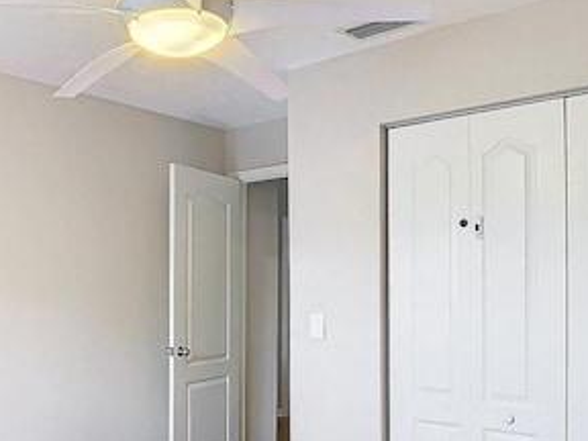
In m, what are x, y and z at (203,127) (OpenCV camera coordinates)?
(-0.66, -0.64, 5.00)

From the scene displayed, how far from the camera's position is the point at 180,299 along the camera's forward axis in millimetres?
4271

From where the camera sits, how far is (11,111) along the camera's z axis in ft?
12.3

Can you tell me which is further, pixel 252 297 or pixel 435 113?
pixel 252 297

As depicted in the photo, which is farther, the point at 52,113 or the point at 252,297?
the point at 252,297

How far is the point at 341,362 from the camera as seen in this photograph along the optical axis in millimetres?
3487

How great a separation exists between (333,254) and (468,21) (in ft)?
3.87

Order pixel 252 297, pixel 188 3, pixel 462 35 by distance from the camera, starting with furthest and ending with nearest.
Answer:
pixel 252 297 → pixel 462 35 → pixel 188 3

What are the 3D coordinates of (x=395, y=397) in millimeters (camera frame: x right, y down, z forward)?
(473, 851, 3355)

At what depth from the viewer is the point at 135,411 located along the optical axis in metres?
4.31

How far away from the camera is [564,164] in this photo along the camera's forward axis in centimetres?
304

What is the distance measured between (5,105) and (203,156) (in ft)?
5.20

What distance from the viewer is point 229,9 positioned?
197 cm

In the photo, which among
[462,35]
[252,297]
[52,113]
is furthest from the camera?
[252,297]

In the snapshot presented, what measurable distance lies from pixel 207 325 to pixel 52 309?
108 centimetres

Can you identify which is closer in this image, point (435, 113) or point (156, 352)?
point (435, 113)

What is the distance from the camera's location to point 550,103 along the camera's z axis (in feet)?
10.2

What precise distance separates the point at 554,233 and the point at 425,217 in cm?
56

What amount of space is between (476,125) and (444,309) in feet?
2.67

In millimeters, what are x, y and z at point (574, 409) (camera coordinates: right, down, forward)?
(1107, 769, 2911)

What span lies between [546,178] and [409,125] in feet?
2.25

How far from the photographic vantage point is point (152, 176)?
4.58 m

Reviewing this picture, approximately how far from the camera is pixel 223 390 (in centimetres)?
465
